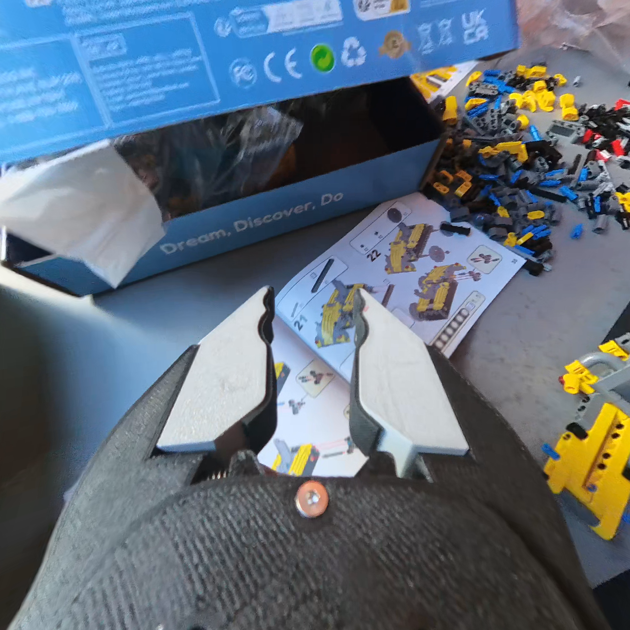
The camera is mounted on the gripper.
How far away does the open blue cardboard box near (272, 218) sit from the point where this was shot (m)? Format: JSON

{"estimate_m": 0.212}

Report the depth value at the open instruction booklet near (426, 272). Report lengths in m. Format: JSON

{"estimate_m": 0.225}

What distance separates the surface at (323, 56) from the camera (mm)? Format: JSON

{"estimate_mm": 115}

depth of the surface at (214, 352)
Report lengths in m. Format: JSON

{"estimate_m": 0.089}

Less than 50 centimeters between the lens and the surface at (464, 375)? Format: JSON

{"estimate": true}

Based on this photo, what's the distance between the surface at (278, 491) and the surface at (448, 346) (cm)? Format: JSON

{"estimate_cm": 18.0}

